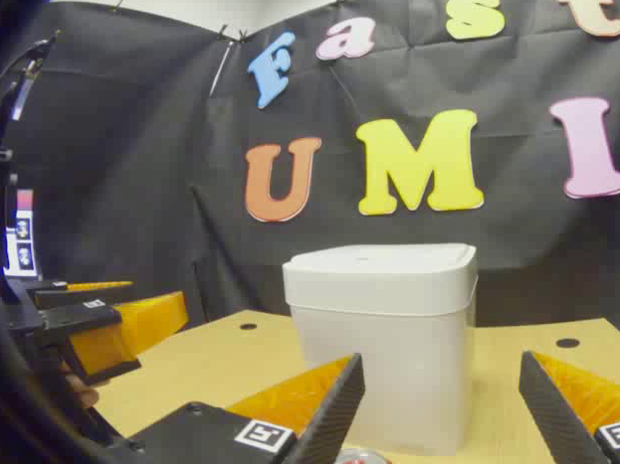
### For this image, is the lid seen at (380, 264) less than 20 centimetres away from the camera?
no

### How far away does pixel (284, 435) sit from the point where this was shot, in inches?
Close to 3.1 inches.

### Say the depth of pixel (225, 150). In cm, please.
Roughly 121.5 centimetres from the viewpoint.

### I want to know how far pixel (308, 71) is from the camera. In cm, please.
Roughly 104.9 centimetres from the viewpoint.

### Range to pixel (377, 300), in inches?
Pixel (377, 300) sits about 11.5 inches away.

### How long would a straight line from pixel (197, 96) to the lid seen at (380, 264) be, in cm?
I'd say 131.1 centimetres.

